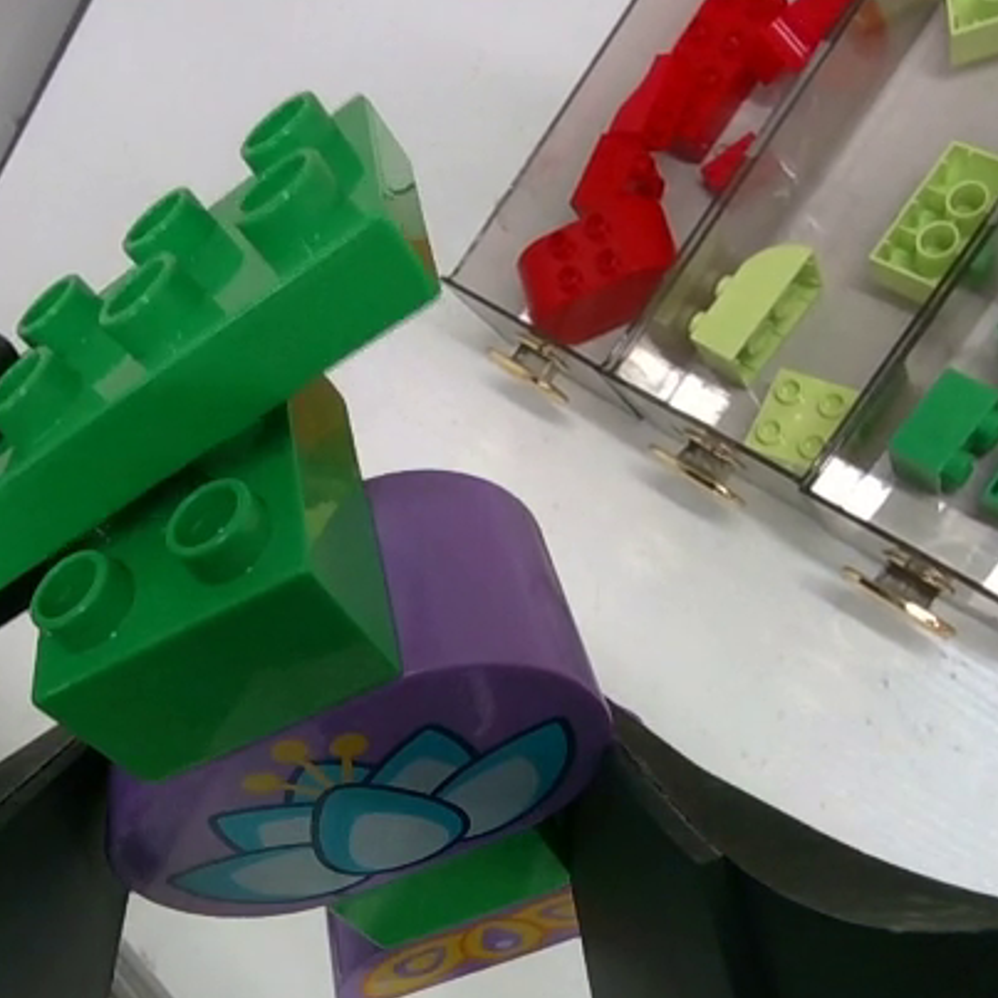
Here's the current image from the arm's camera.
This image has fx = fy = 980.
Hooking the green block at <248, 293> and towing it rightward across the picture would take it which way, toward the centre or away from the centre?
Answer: Toward the centre
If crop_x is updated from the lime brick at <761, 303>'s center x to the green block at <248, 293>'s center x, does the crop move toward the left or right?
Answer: Left
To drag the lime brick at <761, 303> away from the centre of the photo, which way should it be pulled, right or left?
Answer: Right
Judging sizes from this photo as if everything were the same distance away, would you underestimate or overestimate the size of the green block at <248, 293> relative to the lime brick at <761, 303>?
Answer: Overestimate
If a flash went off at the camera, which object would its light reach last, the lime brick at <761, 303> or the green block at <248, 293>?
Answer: The lime brick
